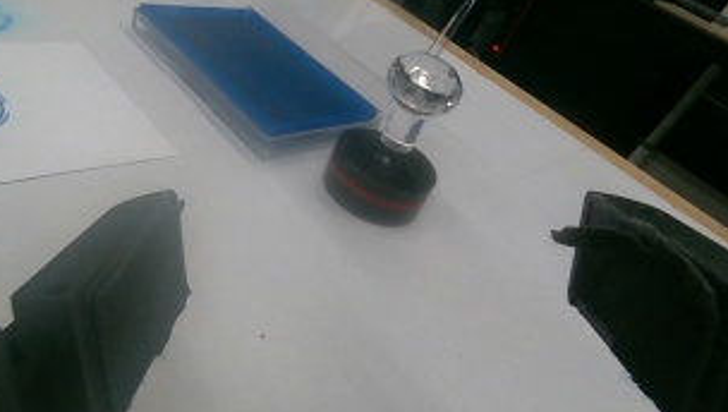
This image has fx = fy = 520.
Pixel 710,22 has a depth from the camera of 124.6 centimetres.
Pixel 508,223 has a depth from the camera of 29.6 centimetres.
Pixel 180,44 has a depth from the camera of 28.3 centimetres.
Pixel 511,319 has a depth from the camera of 23.2 centimetres.
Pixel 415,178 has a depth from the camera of 24.5 centimetres.
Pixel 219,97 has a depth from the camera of 26.4 centimetres.
